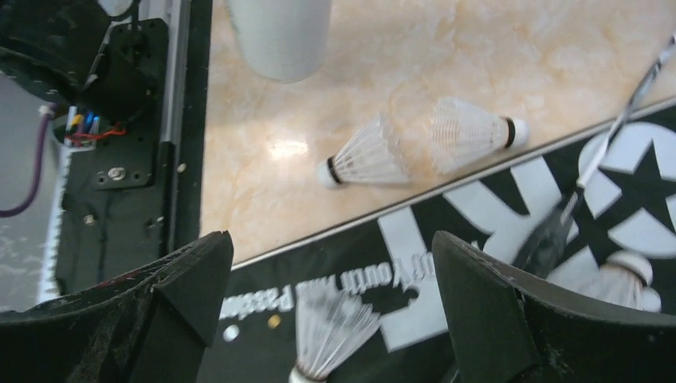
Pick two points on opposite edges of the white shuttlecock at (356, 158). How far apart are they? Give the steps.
Real size ~ 7.2 cm
Edge pixels: (316, 171), (397, 147)
Size in the image = sqrt((397 - 316)**2 + (171 - 147)**2) = 84 px
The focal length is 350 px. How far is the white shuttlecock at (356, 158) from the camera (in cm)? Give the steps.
Distance from the camera = focal length * real size / size in the image = 350 * 7.2 / 84 = 30.0 cm
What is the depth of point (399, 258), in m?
0.28
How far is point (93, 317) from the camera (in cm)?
6.6
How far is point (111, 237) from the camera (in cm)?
34.1
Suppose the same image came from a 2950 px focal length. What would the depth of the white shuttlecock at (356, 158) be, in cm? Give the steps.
Distance from the camera = focal length * real size / size in the image = 2950 * 7.2 / 84 = 252.9 cm
